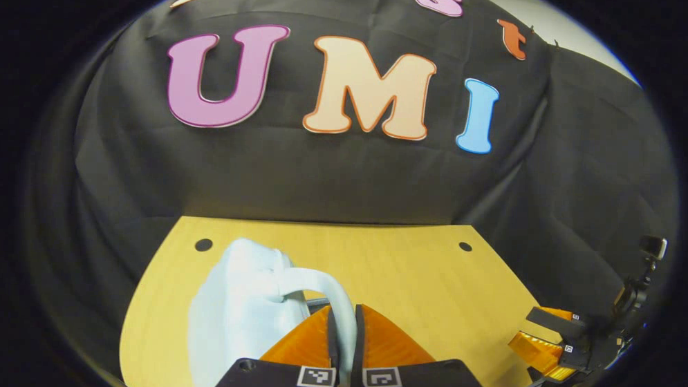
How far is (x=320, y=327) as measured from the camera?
0.097 meters

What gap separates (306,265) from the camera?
0.501 meters

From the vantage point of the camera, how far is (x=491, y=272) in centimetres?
52.3

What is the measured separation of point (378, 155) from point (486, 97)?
0.439 m

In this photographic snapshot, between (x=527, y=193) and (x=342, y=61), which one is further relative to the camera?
(x=527, y=193)

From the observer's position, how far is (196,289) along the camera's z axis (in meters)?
0.358

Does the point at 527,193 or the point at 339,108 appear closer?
the point at 339,108

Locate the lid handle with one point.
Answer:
(324, 288)

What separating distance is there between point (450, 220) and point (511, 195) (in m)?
0.293

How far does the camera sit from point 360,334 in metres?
0.091

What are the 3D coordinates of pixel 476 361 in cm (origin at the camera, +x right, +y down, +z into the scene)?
(26.9, 37.6, 25.5)

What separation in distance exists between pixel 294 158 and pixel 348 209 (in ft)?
0.793

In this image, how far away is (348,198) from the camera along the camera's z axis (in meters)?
0.642

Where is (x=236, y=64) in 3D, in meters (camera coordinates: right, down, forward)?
(-0.243, -0.341, 0.379)

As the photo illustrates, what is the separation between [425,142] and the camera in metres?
0.590

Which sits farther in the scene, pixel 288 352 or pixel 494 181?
pixel 494 181

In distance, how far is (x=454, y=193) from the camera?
0.712 metres

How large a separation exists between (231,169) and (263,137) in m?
0.128
